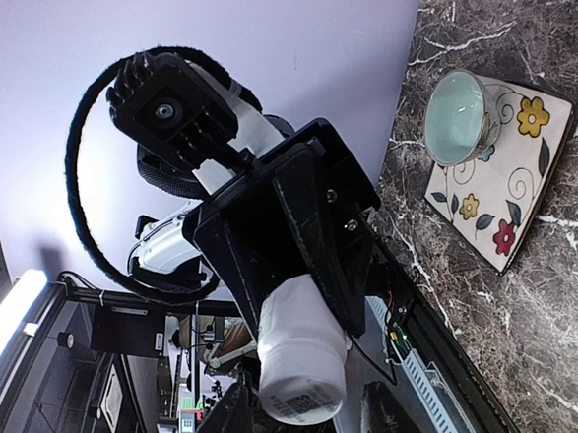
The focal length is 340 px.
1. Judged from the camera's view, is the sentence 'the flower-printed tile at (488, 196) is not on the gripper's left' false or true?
True
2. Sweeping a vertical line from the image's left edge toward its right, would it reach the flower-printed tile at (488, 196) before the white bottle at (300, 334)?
No
